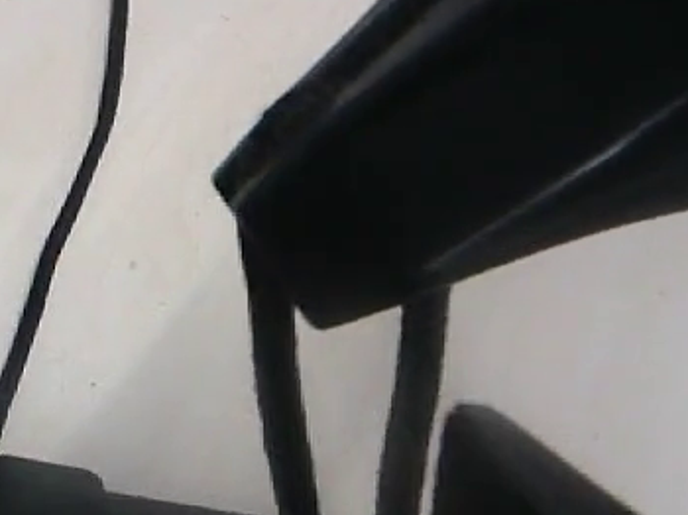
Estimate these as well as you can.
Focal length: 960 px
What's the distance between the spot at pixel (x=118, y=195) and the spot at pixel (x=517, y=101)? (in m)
0.282m.
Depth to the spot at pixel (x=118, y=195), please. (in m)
0.363m.
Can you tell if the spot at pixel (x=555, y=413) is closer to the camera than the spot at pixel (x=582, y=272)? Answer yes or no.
Yes.
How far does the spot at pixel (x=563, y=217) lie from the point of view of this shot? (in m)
0.104m.
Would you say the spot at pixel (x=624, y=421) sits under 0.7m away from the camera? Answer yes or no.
Yes.
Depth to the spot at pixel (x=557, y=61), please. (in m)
0.098m.
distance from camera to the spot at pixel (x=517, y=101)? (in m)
0.100m.
